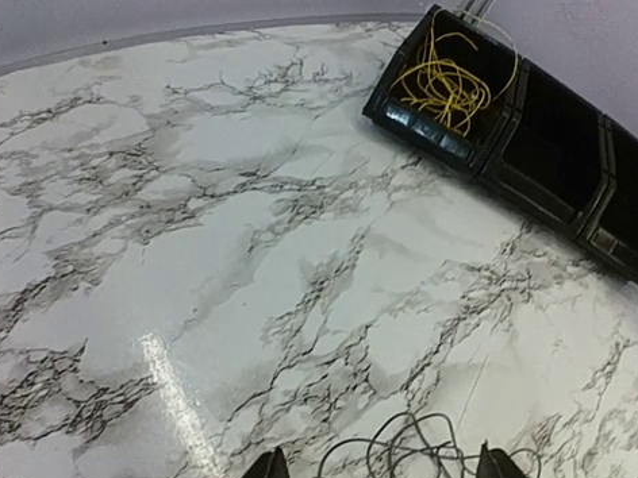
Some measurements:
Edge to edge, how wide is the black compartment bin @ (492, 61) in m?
0.120 m.
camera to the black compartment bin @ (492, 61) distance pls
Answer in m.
0.493 m.
